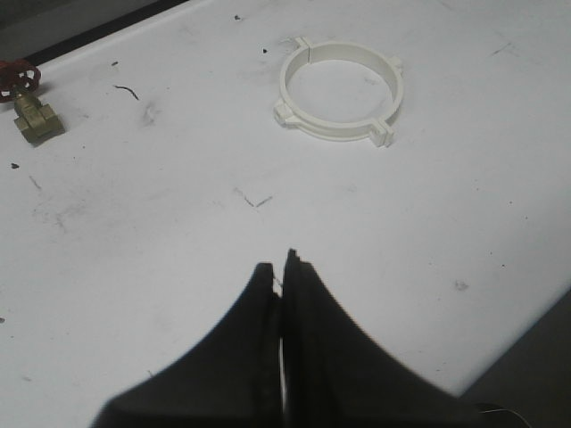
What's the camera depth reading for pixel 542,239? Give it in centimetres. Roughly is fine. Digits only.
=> 37
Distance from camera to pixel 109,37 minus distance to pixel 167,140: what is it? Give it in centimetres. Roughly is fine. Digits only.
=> 7
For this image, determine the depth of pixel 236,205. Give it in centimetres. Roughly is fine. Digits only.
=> 38
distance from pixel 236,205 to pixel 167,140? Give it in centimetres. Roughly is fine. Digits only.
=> 10
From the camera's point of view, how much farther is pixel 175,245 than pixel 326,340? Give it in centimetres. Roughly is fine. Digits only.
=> 28
